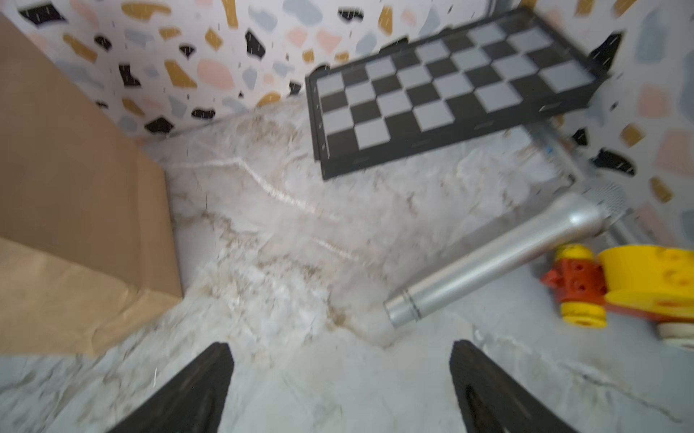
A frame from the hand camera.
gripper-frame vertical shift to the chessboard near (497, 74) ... 0.100 metres up
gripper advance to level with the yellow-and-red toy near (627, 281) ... 0.073 metres
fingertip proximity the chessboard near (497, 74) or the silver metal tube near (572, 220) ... the silver metal tube
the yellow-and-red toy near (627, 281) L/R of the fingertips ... right
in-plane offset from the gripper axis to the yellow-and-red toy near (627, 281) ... 0.202 metres to the right and 0.029 metres down
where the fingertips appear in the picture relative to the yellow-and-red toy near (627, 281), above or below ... below
